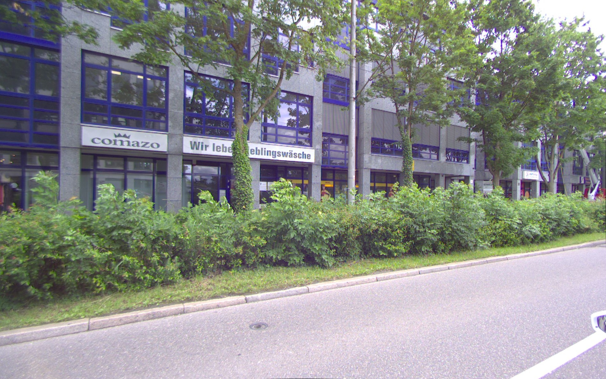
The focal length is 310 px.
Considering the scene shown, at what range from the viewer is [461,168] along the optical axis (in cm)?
2476

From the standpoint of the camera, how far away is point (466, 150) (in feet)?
82.8

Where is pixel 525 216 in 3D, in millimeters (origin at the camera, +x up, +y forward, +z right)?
(-769, 9962, 7056)

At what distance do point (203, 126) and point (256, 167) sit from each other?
10.4ft

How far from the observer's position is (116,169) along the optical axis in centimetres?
1494

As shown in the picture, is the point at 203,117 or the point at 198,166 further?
the point at 198,166

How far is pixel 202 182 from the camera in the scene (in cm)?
1710

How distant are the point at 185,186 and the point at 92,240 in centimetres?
1318

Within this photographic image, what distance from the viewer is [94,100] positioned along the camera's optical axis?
40.5 ft

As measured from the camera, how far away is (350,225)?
6.71 metres

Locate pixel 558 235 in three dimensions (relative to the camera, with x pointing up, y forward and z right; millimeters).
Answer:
(-1521, 11292, 9208)

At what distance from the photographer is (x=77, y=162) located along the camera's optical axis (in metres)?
14.3

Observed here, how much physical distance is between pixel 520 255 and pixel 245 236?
7368 mm

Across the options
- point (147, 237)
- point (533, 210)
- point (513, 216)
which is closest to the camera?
point (147, 237)

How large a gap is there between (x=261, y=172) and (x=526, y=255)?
13879mm

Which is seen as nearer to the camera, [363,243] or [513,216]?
[363,243]

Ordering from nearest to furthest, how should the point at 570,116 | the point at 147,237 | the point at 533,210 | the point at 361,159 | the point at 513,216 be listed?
the point at 147,237, the point at 513,216, the point at 533,210, the point at 361,159, the point at 570,116

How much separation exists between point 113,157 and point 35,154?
292cm

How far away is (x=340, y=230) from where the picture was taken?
21.0ft

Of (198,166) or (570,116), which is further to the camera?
(570,116)

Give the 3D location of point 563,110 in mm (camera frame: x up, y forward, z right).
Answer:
(5441, 21645, 17987)

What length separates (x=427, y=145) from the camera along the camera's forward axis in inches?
896

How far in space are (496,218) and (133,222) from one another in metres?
9.53
